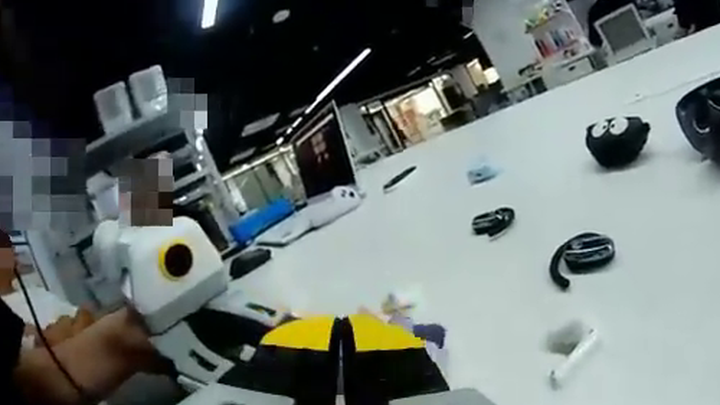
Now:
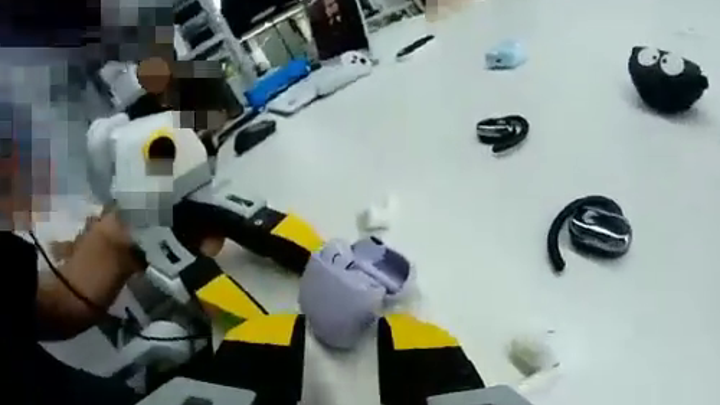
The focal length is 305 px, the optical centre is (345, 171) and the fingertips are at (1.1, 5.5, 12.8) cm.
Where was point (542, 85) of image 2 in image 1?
[519, 184]
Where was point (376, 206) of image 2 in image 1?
[399, 291]
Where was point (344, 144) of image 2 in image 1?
[351, 259]
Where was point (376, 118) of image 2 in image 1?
[377, 236]
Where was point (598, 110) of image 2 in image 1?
[568, 186]
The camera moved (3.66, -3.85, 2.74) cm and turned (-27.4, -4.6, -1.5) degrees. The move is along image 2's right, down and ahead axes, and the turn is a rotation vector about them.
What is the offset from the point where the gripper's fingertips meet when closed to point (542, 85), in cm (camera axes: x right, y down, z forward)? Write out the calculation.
Match in image 1: (519, 184)
Lens distortion: too large to triangulate
Depth ≈ 23.7 cm
Right of the camera ≈ 18.6 cm
Down from the camera ≈ -8.2 cm
Offset = (right, down, depth) - fingertips = (18.6, -8.2, 23.7) - (1.1, 5.5, 12.8) = (17.5, -13.7, 10.9) cm
Is that point where the fingertips would close? no
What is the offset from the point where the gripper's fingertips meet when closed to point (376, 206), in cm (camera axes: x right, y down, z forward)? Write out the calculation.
Match in image 1: (399, 291)
Lens distortion: too large to triangulate
Depth ≈ 19.8 cm
Right of the camera = (x - centre x) * depth / focal length = (376 - 345) * 19.8 / 305 = 2.0 cm
Down from the camera = (y - centre y) * depth / focal length = (206 - 171) * 19.8 / 305 = 2.3 cm
Offset = (right, down, depth) - fingertips = (2.0, 2.3, 19.8) - (1.1, 5.5, 12.8) = (0.9, -3.2, 7.0) cm
Is that point where the fingertips would close? no
